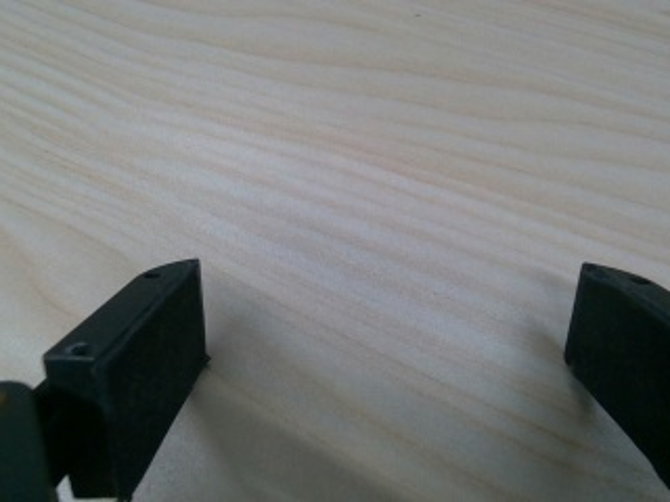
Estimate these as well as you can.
Question: Looking at this photo, would you say the table at x=421, y=126 is nearer to the camera than the spot at x=520, y=438? Return a boolean.
Answer: False

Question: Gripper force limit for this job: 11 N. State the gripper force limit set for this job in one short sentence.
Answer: The gripper force limit is 11 N.

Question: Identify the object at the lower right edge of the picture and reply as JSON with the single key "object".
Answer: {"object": "gripper finger"}

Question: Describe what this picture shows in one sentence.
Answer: Two black gripper fingers are held apart over a bare, pale wood-grain surface.

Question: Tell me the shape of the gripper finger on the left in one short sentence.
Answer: It is a blocky wedge with flat sides and a slightly curved top end.

